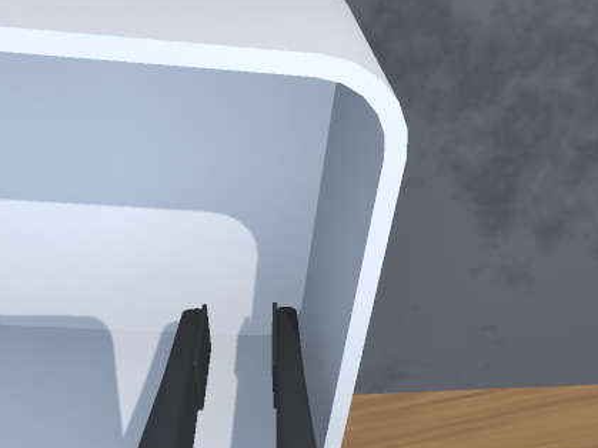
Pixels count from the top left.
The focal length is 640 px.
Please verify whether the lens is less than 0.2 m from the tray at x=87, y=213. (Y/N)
Y.
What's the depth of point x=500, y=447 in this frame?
About 0.186 m.
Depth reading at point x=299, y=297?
About 0.144 m.
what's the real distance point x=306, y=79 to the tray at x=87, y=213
About 0.052 m.
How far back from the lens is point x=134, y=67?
About 0.112 m.
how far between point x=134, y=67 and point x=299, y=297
About 0.062 m.
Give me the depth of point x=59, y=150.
About 0.120 m.
